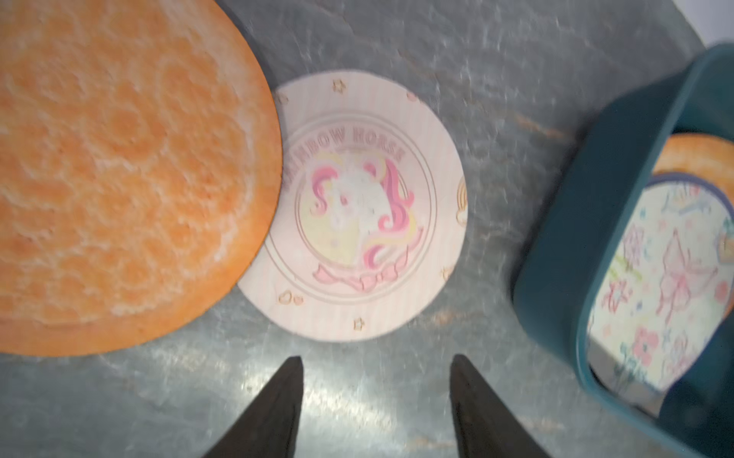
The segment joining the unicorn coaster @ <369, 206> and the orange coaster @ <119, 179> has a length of 15.1 cm.
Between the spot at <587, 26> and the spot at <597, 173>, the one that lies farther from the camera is the spot at <587, 26>.
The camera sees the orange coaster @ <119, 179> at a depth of 14.7 cm.
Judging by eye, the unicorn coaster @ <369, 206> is 19.0 cm from the camera.
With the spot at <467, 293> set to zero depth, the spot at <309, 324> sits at -3.2 cm.
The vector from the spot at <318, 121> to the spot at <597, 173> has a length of 21.0 cm.
